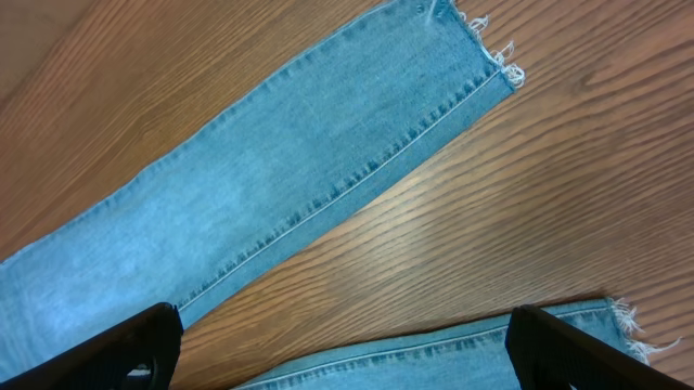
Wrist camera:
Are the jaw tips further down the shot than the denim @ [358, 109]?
Yes.
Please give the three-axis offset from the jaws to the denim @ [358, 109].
1.2 centimeters to the right, 0.5 centimeters up, 26.2 centimeters forward.
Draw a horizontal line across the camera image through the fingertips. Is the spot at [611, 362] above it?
No.
